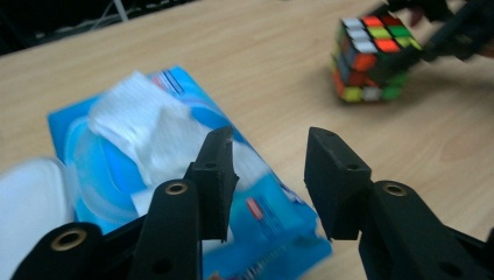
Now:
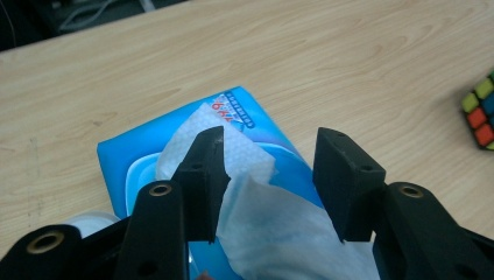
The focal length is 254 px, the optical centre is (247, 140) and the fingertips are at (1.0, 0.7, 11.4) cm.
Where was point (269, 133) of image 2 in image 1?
[197, 97]
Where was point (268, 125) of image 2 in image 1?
[197, 91]
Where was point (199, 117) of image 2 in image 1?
[133, 82]
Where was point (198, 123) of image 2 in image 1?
[131, 87]
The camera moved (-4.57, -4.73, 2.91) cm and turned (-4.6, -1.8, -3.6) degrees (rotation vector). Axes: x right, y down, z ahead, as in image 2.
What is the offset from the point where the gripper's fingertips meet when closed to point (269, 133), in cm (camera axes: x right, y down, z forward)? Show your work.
In image 1: (197, 97)
Lens distortion: small
Without the rotation = (197, 97) rotated by (4.6, 1.8, 3.6) degrees = (208, 73)
Disparity in x = 208 − 269 = -61 px
Pixels from centre = 208 − 247 = -39 px
Depth = (focal length × move right − pixels from centre × move ahead) / disparity = (254 × (-4.57) − (-39) × 2.91) / (-61) = (-1160.78 − (-113.49)) / (-61) = -1047.29 / (-61) = 17.2 cm
Right of the camera = (x − centre x) × depth / focal length = (269 − 247) × 17.2 / 254 = 1.5 cm
Down from the camera = (y − centre y) × depth / focal length = (133 − 140) × 17.2 / 254 = -0.5 cm
From the fingertips = (right, down, depth) − fingertips = (1.5, -0.5, 17.2) − (1.0, 0.7, 11.4) = (0.5, -1.2, 5.8) cm
Between the fingers? no
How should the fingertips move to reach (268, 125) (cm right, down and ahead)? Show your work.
In image 1: (197, 91)
Lens distortion: small
Without the rotation = (197, 91) rotated by (4.6, 1.8, 3.6) degrees = (208, 67)
Disparity in x = 208 − 268 = -60 px
Pixels from centre = 208 − 247 = -39 px
Depth = (focal length × move right − pixels from centre × move ahead) / disparity = (254 × (-4.57) − (-39) × 2.91) / (-60) = (-1160.78 − (-113.49)) / (-60) = -1047.29 / (-60) = 17.5 cm
Right of the camera = (x − centre x) × depth / focal length = (268 − 247) × 17.5 / 254 = 1.4 cm
Down from the camera = (y − centre y) × depth / focal length = (125 − 140) × 17.5 / 254 = -1.0 cm
From the fingertips = (right, down, depth) − fingertips = (1.4, -1.0, 17.5) − (1.0, 0.7, 11.4) = (0.4, -1.7, 6.1) cm
Between the fingers? no
